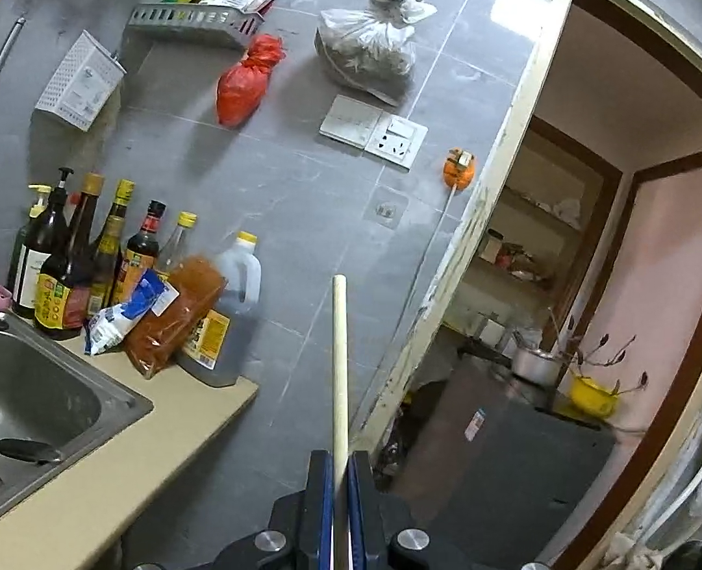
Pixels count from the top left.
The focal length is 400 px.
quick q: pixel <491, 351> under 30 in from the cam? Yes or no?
No
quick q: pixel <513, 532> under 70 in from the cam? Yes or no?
Yes
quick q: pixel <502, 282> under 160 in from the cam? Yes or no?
Yes
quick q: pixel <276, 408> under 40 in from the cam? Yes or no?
Yes
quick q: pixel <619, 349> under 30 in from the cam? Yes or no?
No
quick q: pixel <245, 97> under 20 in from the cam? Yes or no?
No
